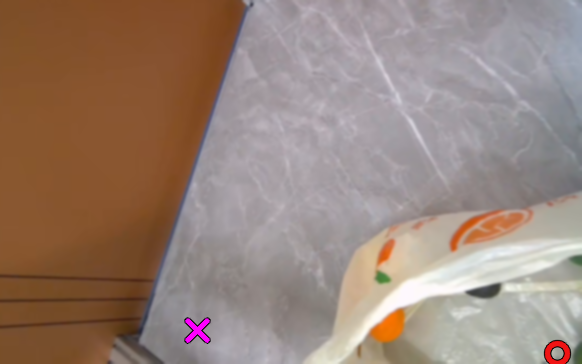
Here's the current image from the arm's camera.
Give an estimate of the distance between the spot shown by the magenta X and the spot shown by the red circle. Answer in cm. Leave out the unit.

53.5

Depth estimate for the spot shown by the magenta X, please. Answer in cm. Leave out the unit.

65.1

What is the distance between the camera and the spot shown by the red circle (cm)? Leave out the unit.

33.3

